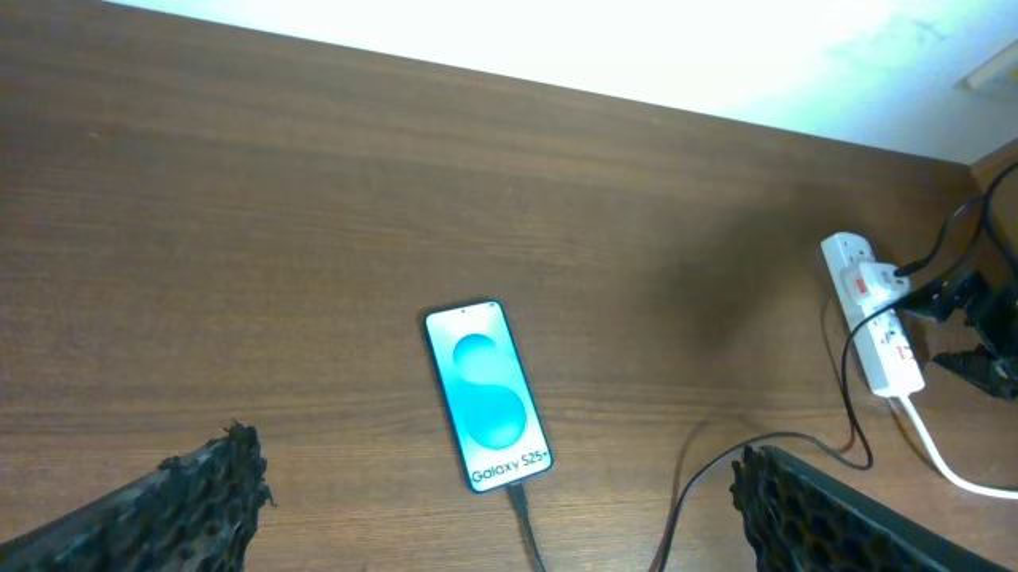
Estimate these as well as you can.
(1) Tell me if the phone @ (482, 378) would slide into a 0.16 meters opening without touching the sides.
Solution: Yes.
